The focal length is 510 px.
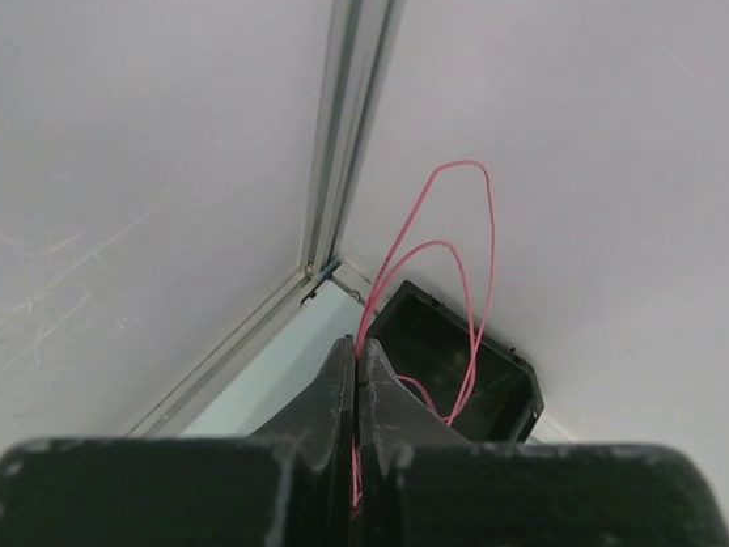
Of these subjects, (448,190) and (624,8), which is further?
(448,190)

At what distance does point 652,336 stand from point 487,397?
19.9 cm

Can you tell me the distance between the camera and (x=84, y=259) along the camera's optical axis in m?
0.27

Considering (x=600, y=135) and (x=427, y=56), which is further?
(x=427, y=56)

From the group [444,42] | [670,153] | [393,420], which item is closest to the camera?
[393,420]

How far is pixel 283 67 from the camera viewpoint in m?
0.30

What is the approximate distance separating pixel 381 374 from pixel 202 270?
0.991 ft

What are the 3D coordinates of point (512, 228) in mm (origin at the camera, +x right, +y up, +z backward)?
(108, 33, -373)

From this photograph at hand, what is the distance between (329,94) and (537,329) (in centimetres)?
25.5

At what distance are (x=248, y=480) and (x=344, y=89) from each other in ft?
1.14

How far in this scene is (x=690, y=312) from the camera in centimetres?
32.1

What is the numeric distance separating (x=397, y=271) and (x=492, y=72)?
25.1 cm

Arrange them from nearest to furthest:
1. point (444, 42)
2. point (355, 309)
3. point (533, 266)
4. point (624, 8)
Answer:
point (624, 8) < point (444, 42) < point (533, 266) < point (355, 309)

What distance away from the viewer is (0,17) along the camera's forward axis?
157 mm

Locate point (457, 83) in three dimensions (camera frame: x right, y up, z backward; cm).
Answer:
(5.7, 11.7, -31.9)

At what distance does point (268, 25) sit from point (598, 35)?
16.2cm

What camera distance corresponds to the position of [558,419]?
50.8cm

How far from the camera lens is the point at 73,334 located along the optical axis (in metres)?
0.30

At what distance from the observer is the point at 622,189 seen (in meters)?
0.29

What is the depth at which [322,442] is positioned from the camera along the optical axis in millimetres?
77

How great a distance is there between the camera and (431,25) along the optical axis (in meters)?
0.30

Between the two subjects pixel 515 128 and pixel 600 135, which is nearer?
pixel 600 135

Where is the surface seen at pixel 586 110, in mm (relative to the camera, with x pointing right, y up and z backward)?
(120, 88, -277)
